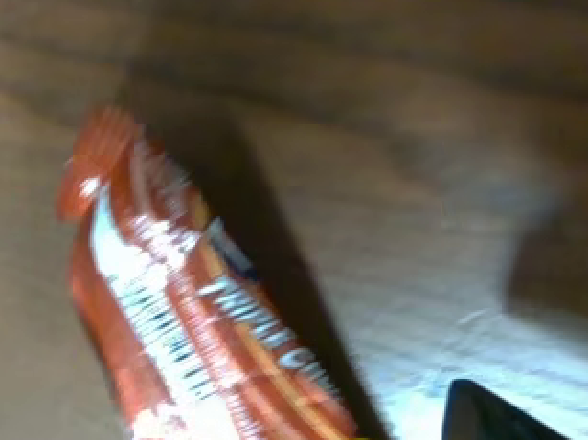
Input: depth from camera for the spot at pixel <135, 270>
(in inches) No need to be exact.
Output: 5 inches.
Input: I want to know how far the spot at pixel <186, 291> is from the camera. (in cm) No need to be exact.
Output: 12 centimeters.
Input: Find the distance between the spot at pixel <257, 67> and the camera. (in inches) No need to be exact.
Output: 5 inches.
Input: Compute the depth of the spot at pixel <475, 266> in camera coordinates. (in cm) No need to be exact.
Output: 12 centimeters.
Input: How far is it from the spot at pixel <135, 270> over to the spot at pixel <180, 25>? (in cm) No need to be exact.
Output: 6 centimeters.
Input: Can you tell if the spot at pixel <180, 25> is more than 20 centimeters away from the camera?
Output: No.
